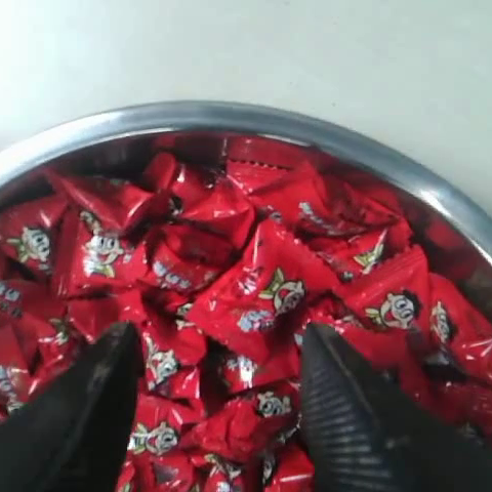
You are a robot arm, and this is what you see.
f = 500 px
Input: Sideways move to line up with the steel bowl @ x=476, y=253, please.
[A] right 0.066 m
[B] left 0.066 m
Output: [A] right 0.066 m
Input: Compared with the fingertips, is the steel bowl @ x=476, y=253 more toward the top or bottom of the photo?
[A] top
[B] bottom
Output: [A] top
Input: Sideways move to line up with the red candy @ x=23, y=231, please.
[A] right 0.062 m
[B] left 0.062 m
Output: [B] left 0.062 m
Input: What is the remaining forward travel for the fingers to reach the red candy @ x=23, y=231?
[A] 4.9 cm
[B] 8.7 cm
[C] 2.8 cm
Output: [A] 4.9 cm
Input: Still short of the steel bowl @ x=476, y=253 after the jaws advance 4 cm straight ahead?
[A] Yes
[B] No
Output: [B] No
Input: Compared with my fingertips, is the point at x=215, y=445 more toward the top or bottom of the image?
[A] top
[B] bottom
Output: [B] bottom
